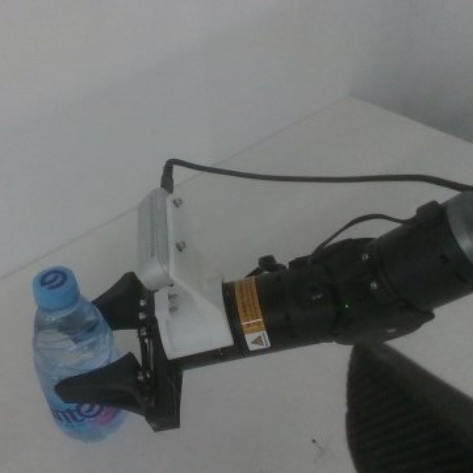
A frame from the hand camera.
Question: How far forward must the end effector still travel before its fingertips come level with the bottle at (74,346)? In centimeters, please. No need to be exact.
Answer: 28

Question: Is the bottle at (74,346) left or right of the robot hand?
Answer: left

